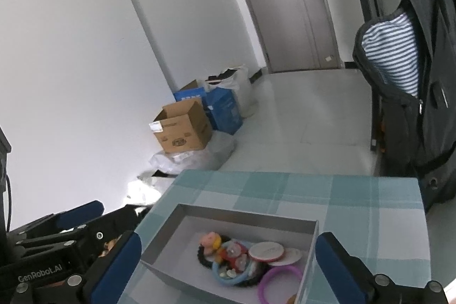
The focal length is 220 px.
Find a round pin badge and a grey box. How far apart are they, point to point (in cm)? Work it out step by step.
Round pin badge: pixel (265, 252), depth ≈ 23.0 cm
Grey box: pixel (169, 256), depth ≈ 26.8 cm
Gap across the image ≈ 12.3 cm
Depth gap = 26.8 − 23.0 = 3.8 cm
Straight-line distance = √(gap across the image² + depth gap²) = √(12.3² + 3.8²) = 12.9 cm
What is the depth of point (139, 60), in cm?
104.3
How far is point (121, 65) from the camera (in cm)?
95.9
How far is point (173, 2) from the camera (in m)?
1.176
